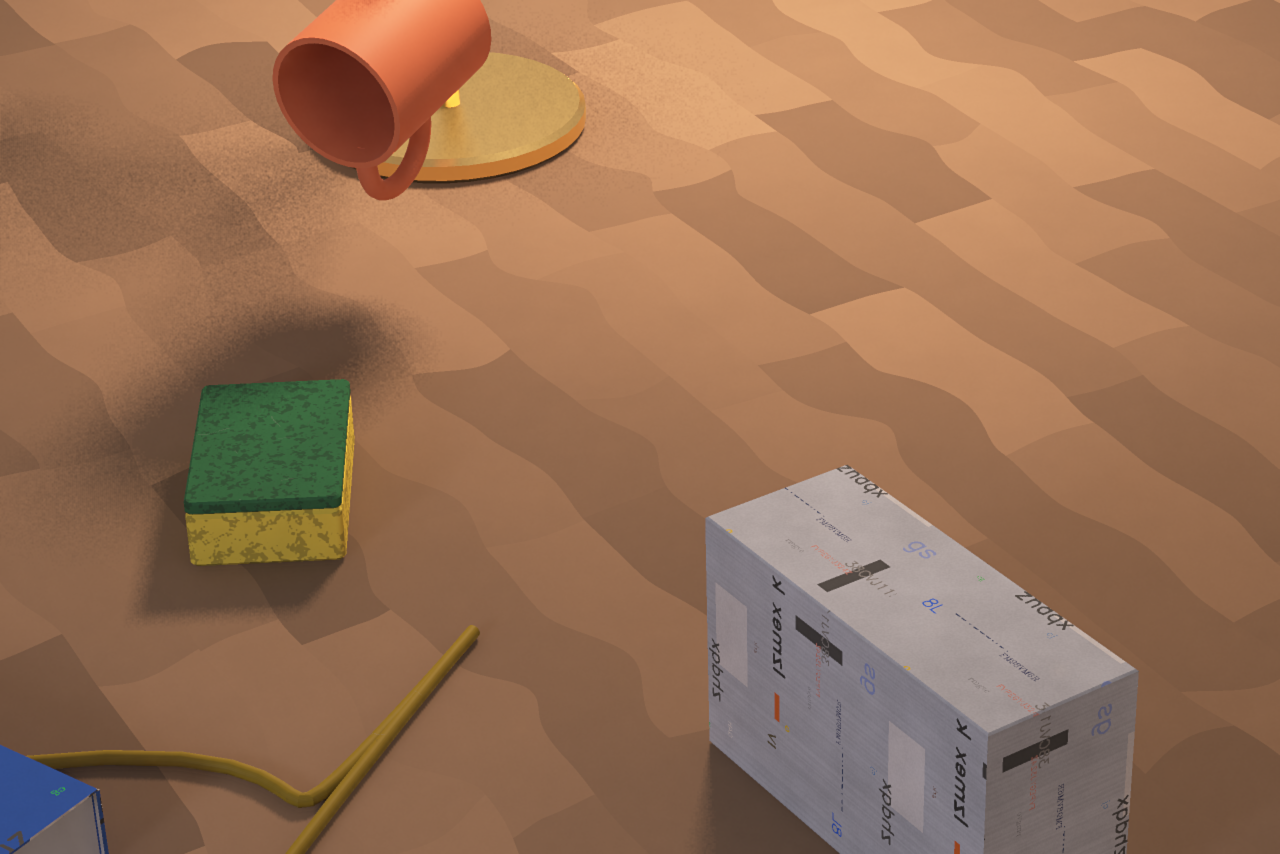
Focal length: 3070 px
> Order the mug at pixel (404,63) and the box at pixel (908,683) by distance to the camera: which is closest?
The box, by the look of it.
> Estimate depth: the surface at (473,300). Measure in m.
1.49 metres from the camera.
> Which is at less depth: the surface at (1237,409) or the surface at (960,654)?
The surface at (960,654) is closer.
> For the surface at (879,602) and the surface at (768,484), whose distance to the camera is larger?
That would be the surface at (768,484).
> From where the camera is, is the sponge at pixel (270,473) the more distant one compared to the surface at (865,821)? Return a boolean.
True
> How far is the sponge at pixel (270,473) away from the box at pixel (908,683) (m)?
The distance is about 0.36 metres.
